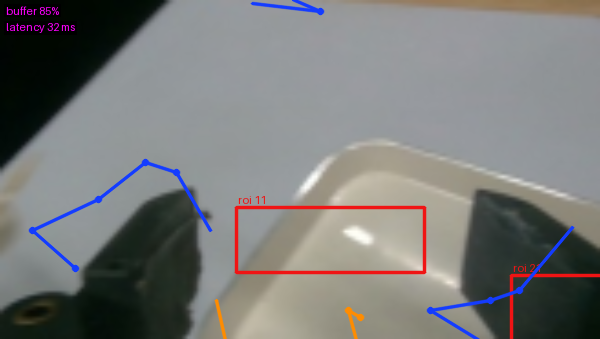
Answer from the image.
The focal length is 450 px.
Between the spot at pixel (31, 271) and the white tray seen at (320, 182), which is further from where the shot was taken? the spot at pixel (31, 271)
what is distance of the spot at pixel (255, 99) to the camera 33.4 cm
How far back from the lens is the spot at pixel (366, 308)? 20.3 cm
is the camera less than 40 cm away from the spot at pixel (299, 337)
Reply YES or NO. YES
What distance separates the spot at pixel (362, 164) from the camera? 24.6 cm
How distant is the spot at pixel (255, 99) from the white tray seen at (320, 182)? 11.8 cm
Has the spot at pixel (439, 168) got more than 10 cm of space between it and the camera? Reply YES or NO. YES
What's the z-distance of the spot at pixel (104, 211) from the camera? 32.0 cm
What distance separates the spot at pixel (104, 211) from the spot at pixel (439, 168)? 23.4 cm
